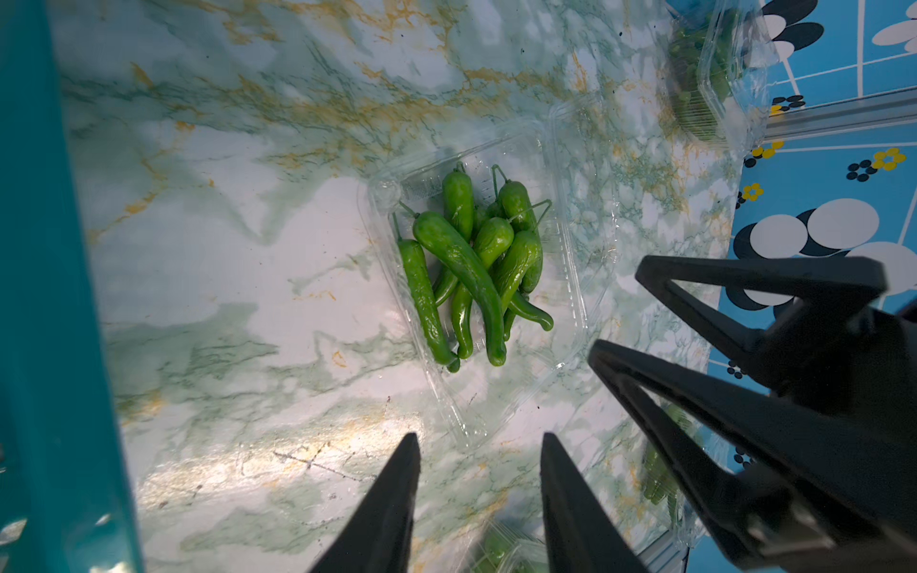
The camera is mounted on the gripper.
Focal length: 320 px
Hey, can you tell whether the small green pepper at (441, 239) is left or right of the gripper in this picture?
left
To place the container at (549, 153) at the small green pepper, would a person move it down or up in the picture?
down
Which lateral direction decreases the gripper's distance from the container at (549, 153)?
right
